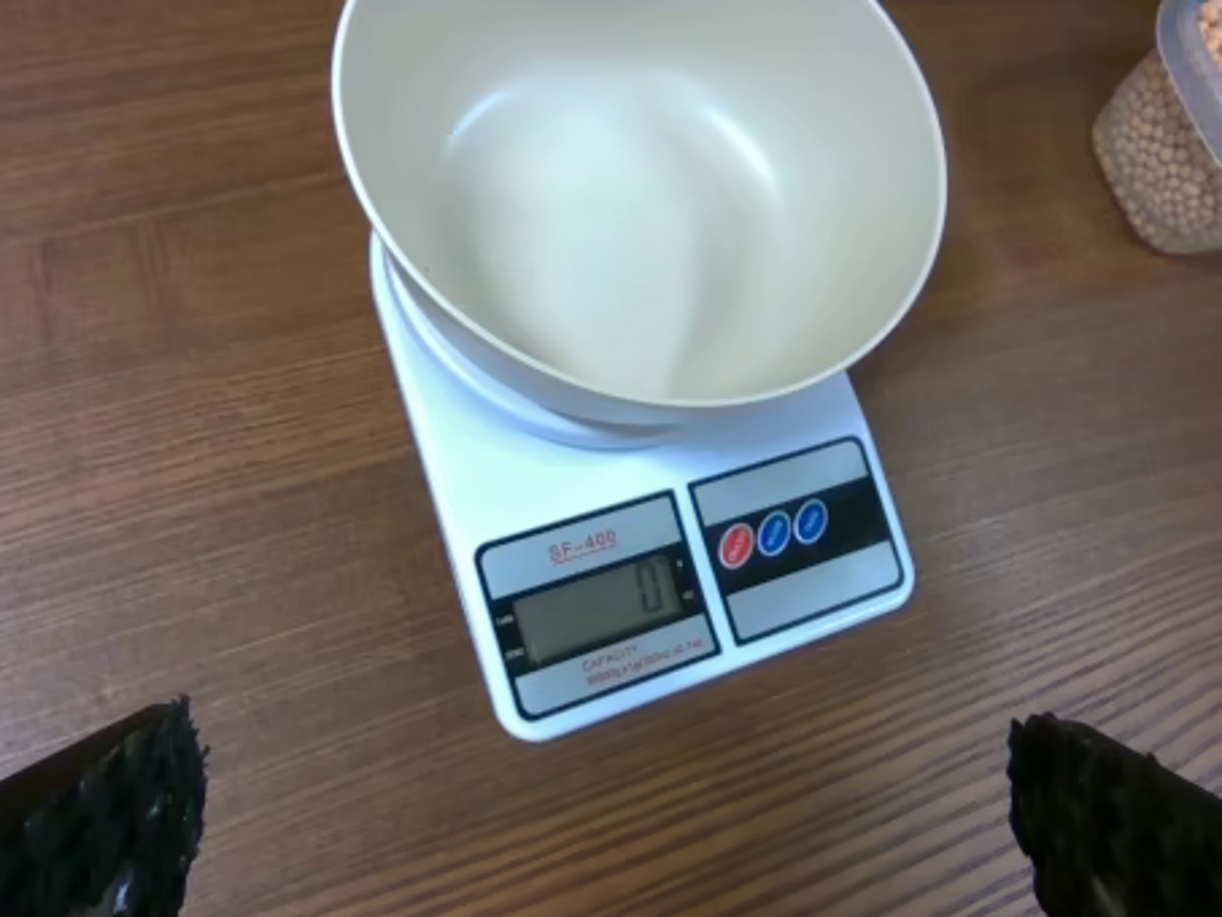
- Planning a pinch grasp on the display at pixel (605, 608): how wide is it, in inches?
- 0.8 inches.
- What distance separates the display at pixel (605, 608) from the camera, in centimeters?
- 27.4 centimeters.
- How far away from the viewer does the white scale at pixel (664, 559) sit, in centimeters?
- 28.2 centimeters.
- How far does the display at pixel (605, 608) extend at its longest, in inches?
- 1.9 inches.
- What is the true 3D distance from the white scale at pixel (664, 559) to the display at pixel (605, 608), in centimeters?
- 2.5 centimeters.
